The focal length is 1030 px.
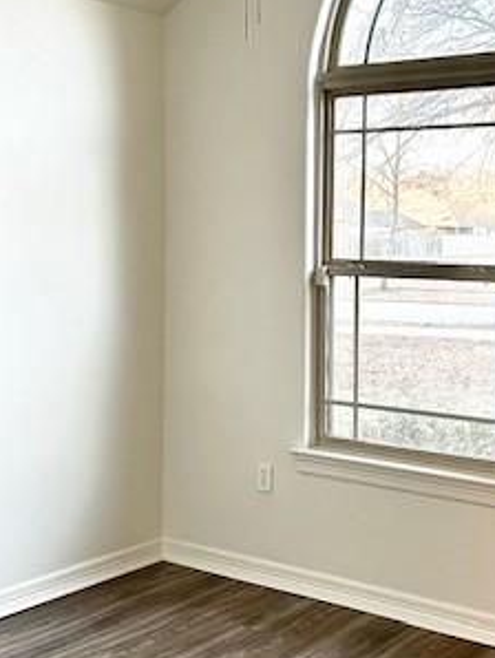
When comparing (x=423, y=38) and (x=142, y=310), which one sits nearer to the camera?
(x=423, y=38)

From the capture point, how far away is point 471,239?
3.85 metres

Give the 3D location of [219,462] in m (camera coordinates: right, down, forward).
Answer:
(-0.12, 0.58, 4.60)

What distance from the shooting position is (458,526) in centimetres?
389

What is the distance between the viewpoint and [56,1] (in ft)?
13.6

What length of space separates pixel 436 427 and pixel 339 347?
528 millimetres

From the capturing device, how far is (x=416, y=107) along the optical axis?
13.0ft

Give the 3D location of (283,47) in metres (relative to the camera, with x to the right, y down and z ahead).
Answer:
(0.15, -1.17, 4.20)

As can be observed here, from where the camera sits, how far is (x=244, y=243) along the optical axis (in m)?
4.41

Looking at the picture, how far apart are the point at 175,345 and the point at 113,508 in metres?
0.76

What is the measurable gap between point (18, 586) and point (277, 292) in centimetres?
155

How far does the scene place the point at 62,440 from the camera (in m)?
4.36

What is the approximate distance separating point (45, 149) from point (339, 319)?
4.51 feet

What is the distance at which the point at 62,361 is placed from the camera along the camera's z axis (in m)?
4.33

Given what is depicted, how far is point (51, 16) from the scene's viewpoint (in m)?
4.13

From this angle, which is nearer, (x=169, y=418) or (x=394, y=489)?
(x=394, y=489)

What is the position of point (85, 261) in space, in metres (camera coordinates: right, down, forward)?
(-0.68, -0.29, 4.37)

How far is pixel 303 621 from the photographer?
4.04 meters

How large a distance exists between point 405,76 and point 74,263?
1559 millimetres

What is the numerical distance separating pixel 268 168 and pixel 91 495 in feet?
5.19

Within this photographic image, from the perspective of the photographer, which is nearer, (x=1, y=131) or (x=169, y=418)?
(x=1, y=131)
